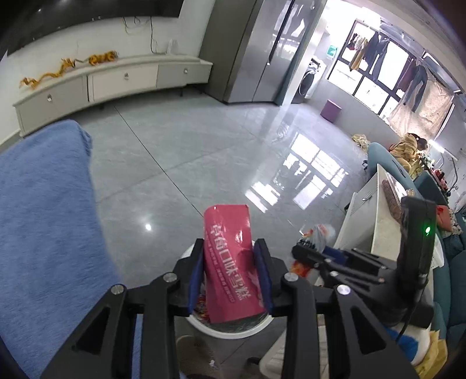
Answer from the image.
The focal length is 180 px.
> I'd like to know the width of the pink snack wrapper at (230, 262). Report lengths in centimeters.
about 2.9 centimeters
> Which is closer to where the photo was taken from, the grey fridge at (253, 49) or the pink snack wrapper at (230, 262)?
the pink snack wrapper
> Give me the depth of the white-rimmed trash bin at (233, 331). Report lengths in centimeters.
about 29.5 centimeters
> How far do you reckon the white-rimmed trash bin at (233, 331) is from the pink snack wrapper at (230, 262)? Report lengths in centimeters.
about 31.4 centimeters
